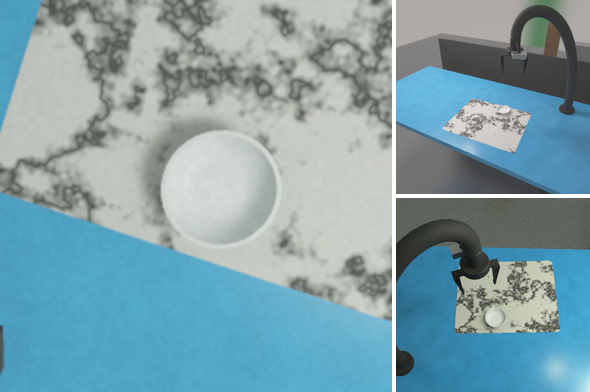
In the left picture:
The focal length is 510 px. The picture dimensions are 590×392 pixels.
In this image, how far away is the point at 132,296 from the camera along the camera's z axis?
0.392 m

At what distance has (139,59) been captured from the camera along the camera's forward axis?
0.353 meters

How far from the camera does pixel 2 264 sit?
1.227 ft

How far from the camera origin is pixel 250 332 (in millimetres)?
410

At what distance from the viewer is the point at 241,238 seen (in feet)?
1.217

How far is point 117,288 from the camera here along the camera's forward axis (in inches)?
15.34

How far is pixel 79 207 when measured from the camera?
371mm

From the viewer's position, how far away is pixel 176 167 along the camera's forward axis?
1.186 feet
